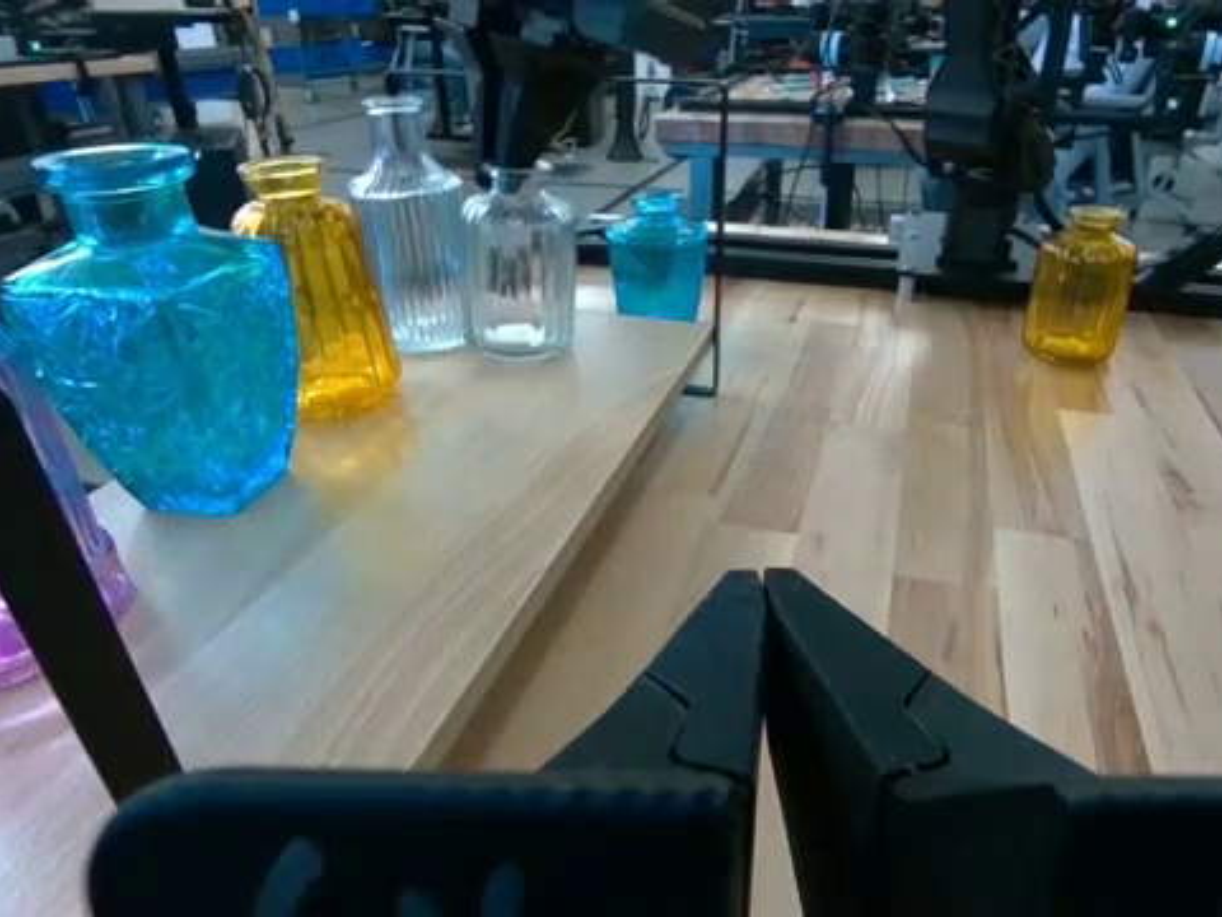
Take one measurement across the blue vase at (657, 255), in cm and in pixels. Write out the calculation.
Actual span ≈ 6.7 cm
Edge pixels: (609, 255), (706, 255)
Span in the image = 706 - 609 = 97 px
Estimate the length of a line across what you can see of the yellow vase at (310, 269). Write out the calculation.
Actual span ≈ 11.6 cm
Edge pixels: (269, 158), (363, 411)
Span in the image = √((363 - 269)² + (411 - 158)²) = 270 px
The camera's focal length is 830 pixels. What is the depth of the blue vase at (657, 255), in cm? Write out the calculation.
Depth = focal length · actual span / span in the image = 830 · 6.7 / 97 = 57.3 cm
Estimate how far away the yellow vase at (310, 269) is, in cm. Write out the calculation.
Depth = focal length · actual span / span in the image = 830 · 11.6 / 270 = 35.7 cm
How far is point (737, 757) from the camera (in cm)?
6.0
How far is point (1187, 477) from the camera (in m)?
0.427
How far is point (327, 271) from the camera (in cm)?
36.1
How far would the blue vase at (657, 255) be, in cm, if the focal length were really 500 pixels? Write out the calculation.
Depth = focal length · actual span / span in the image = 500 · 6.7 / 97 = 34.5 cm
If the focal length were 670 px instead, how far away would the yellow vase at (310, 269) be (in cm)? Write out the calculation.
Depth = focal length · actual span / span in the image = 670 · 11.6 / 270 = 28.8 cm
